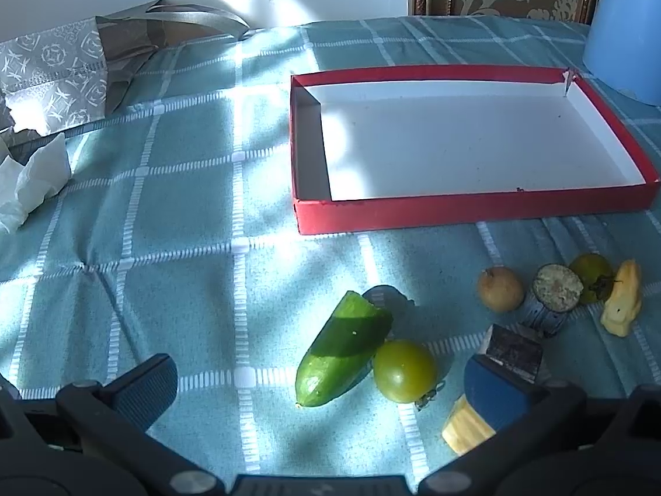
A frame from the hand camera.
Suppose the photo is turned upside down. Does the blue kettle end up nearer the top than the longan?
No
Suppose the green tomato at [404, 370] is dragged straight away from the blue kettle. Which way does it move in the camera's view, left or right?
Left
Explaining to a person looking back at the camera: is the blue kettle on their left or right relative to the green tomato at [404, 370]?
Left
Suppose a leash fixed at the camera lets a toy go as far as the blue kettle at most. Could the toy get to the cut cucumber?
Yes
Suppose someone stood far beyond both objects, looking straight back toward the camera. Which would be farther from them, the cut cucumber or the blue kettle?
The cut cucumber
